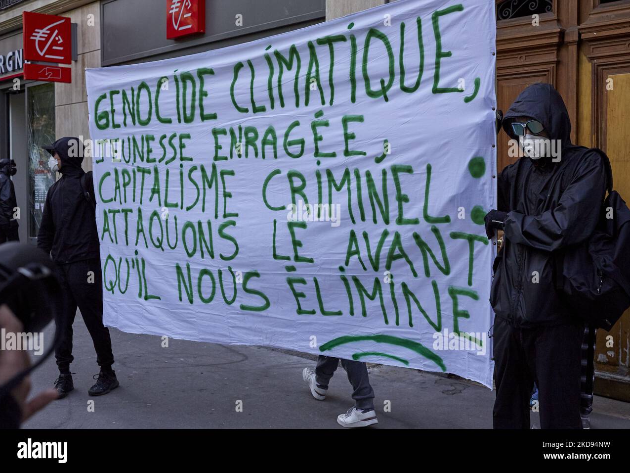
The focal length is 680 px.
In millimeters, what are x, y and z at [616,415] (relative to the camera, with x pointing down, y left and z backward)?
(1235, -2083, -4719)

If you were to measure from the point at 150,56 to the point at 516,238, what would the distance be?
26.4ft

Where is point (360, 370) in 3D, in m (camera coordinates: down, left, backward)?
(0.89, -0.31, -4.53)

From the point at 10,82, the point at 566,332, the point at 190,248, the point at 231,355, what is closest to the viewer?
the point at 566,332

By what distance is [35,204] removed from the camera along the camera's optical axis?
13.9m

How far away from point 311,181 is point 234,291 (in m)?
0.93

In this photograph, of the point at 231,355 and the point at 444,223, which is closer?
the point at 444,223

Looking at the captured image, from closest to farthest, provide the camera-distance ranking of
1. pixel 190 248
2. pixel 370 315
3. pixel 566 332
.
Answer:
pixel 566 332 < pixel 370 315 < pixel 190 248

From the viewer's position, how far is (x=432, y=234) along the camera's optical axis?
355 centimetres

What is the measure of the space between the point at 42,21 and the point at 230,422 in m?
8.78

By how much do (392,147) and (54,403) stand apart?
3293 mm

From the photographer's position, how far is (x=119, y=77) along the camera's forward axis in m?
5.16

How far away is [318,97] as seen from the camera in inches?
159

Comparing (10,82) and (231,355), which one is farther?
(10,82)

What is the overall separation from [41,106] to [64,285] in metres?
9.18

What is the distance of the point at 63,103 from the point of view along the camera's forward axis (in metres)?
11.9

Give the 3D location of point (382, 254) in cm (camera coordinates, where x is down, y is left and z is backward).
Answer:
(10, -37, -378)

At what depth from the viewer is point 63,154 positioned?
17.6 ft

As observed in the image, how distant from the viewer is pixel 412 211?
3.62m

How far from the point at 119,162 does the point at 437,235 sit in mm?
2788

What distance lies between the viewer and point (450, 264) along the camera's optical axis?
3.50 metres

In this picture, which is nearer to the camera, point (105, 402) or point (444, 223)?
point (444, 223)

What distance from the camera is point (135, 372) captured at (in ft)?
19.9
